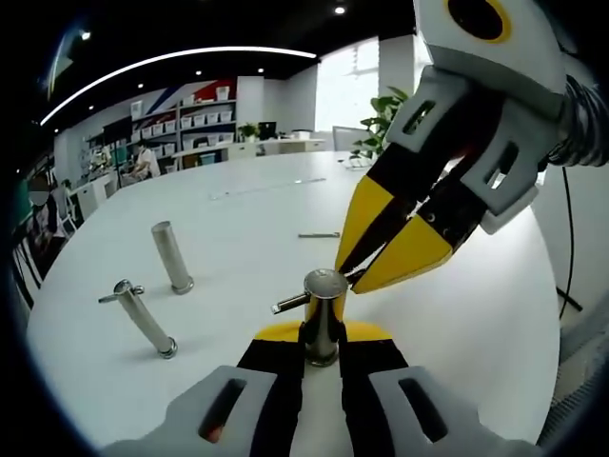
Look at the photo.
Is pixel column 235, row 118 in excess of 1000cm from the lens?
no
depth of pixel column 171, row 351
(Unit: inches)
approximately 3.8in
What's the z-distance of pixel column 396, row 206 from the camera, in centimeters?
approximately 8.8cm
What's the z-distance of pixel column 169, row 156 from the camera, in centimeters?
approximately 354.9cm
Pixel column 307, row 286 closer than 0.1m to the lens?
yes
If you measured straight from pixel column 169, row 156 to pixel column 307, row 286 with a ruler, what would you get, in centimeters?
approximately 524.8cm
